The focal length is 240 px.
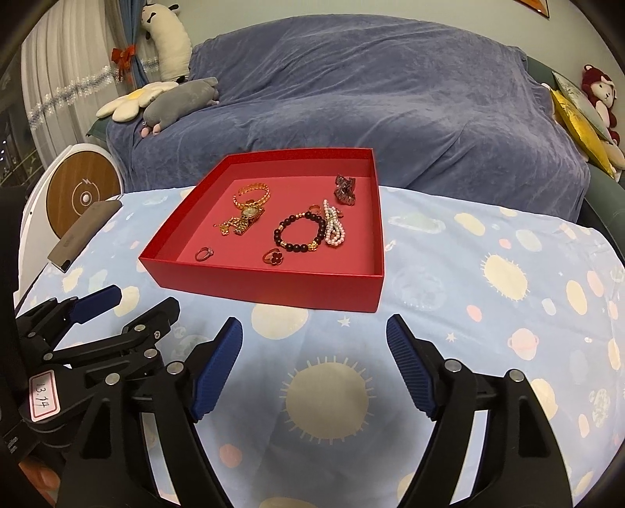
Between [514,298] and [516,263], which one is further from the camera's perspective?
[516,263]

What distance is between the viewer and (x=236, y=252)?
0.27 meters

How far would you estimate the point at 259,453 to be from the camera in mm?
124

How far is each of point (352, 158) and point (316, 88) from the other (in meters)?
0.79

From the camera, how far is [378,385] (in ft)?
0.51

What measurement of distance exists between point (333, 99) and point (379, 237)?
0.80 meters

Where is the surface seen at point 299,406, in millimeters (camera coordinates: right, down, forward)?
(-10, 111, 150)

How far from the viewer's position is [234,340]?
0.10 metres

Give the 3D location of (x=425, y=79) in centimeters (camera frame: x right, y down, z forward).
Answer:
(49.6, -76.7, 76.7)

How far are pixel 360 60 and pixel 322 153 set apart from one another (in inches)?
34.30

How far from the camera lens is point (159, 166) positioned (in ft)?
2.80

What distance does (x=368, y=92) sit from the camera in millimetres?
814

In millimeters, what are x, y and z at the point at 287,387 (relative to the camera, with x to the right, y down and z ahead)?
(-19, 101, 161)

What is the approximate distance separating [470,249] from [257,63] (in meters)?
1.36

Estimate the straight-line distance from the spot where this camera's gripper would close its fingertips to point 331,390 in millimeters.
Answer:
71

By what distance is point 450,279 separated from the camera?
0.692 ft

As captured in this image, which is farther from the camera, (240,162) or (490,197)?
(490,197)

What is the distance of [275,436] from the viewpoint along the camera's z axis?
0.13 meters

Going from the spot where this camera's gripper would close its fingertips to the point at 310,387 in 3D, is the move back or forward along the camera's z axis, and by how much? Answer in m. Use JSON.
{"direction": "forward", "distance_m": 0.031}

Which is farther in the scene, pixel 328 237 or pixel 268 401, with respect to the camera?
pixel 328 237

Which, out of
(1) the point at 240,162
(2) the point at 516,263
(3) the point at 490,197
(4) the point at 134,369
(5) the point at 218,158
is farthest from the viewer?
(5) the point at 218,158

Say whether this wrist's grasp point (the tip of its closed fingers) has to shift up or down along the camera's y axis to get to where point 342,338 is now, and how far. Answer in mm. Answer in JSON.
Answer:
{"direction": "down", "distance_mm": 32}

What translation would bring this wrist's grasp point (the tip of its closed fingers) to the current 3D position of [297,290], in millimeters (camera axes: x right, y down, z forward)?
(-13, -7, 61)

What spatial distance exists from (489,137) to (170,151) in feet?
3.92

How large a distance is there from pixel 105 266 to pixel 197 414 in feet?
1.20

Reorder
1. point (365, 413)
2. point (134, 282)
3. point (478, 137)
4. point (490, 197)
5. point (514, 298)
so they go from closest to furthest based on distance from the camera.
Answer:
point (365, 413), point (514, 298), point (134, 282), point (478, 137), point (490, 197)

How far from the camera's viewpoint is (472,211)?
0.943ft
